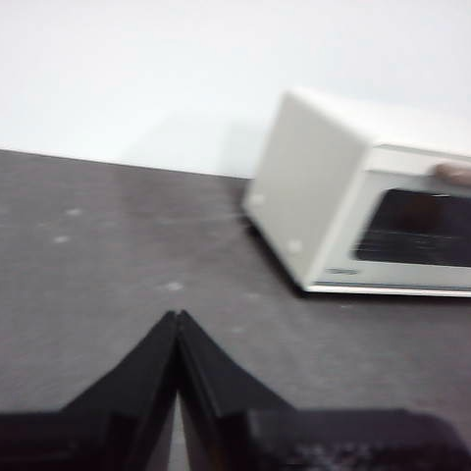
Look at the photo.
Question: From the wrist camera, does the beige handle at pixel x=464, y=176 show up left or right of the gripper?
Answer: Going by the photo, right.

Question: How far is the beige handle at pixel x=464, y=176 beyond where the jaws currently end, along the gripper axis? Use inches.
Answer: 12.1 inches along the approach axis.

